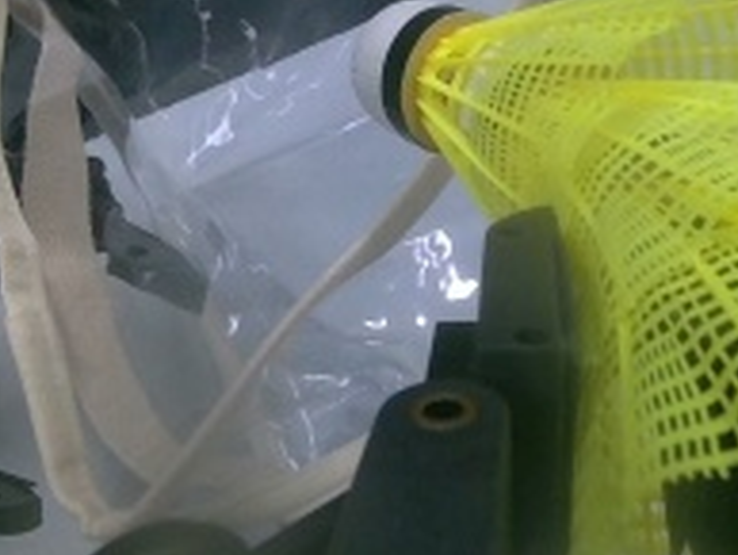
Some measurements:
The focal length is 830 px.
Which is closest to the camera between the spot at [162, 281] and the spot at [716, 449]?
spot at [716, 449]
What is the distance between the spot at [533, 308] and the spot at [349, 388], measured point to point in centimeters? Leave out the unit.
27.6
If I'm looking through this camera, how far away is the spot at [43, 109] in centimeters? Leave out the unit.
29.0
is the spot at [349, 388] nearer to camera compared to the spot at [533, 308]
No
What is the distance between the camera and the spot at [720, 480] in centimeters? Leave out the unit.
6.9
How far does the camera sit from the spot at [395, 457] in centimeters? Leave out the unit.
6.6
